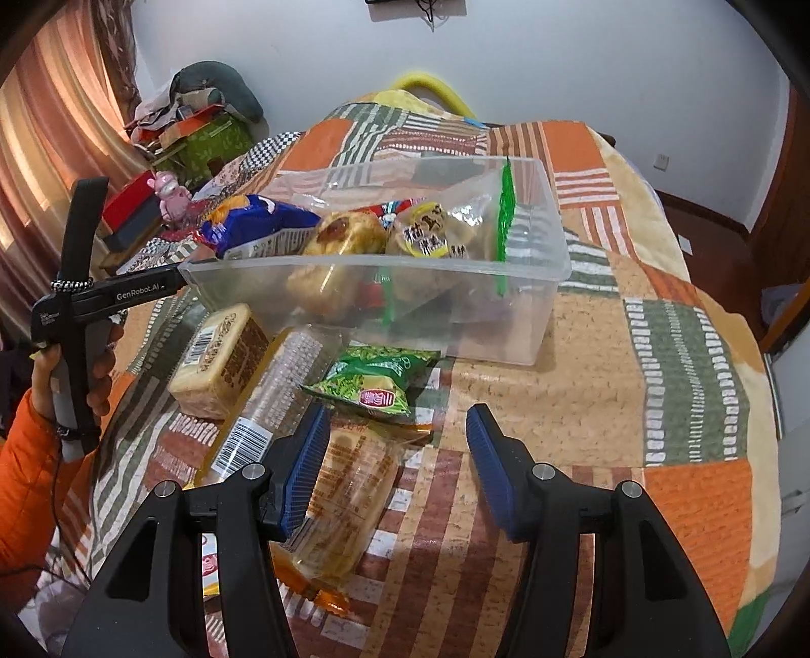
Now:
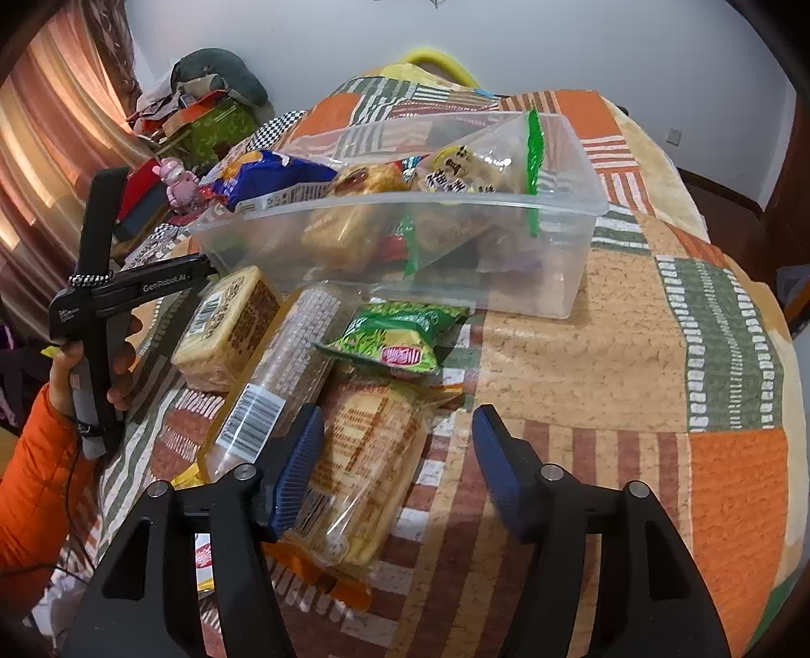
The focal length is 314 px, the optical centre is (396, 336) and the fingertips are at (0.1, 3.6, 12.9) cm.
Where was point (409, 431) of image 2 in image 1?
[383, 466]
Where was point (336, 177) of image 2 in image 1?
[319, 223]
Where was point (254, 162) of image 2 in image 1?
[241, 208]
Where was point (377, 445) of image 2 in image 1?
[355, 478]
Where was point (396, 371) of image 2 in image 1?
[372, 412]
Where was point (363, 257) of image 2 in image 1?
[343, 307]
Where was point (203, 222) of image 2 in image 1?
[195, 263]
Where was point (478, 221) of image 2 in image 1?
[449, 278]
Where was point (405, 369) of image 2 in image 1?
[381, 410]
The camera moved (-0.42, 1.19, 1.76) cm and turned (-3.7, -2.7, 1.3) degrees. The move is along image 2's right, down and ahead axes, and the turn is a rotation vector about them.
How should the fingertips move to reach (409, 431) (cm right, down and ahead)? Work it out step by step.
Same point in image 1: (383, 466)
Lens distortion: too large to triangulate
Depth by eye: about 11.6 cm
Right of the camera = (x - centre x) * depth / focal length = (409 - 396) * 11.6 / 314 = 0.5 cm
Down from the camera = (y - centre y) * depth / focal length = (431 - 336) * 11.6 / 314 = 3.5 cm
Offset = (right, down, depth) - fingertips = (0.5, 3.5, 11.6) - (0.1, 3.6, 12.9) = (0.4, -0.1, -1.3) cm
Between the fingers? yes
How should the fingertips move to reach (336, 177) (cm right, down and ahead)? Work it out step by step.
Same point in image 1: (319, 223)
Lens distortion: too large to triangulate
Depth by eye: about 19.0 cm
Right of the camera: about -4.0 cm
Down from the camera: about -10.7 cm
Offset = (right, down, depth) - fingertips = (-4.0, -10.7, 19.0) - (0.1, 3.6, 12.9) = (-4.1, -14.3, 6.1) cm
Between the fingers? no
